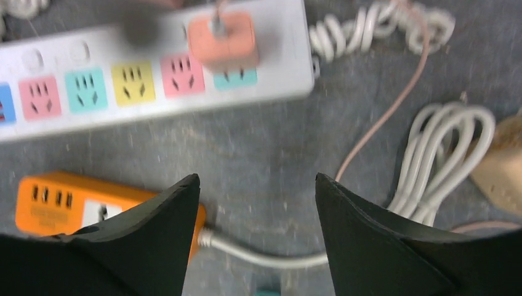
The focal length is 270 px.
Straight-line range from the fingertips to the white power strip: 177 mm.
